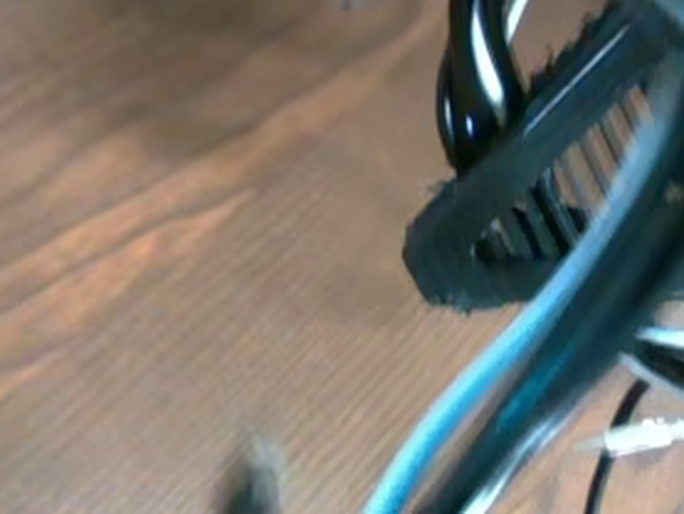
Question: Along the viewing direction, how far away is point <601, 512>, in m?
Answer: I'd say 0.364 meters.

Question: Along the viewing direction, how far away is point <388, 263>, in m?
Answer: I'd say 0.351 meters.

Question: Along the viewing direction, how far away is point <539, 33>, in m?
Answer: I'd say 0.432 meters.

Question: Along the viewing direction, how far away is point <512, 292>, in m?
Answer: I'd say 0.163 meters.

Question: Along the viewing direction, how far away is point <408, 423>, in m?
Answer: I'd say 0.334 meters.

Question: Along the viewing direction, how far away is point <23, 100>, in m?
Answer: I'd say 0.301 meters.

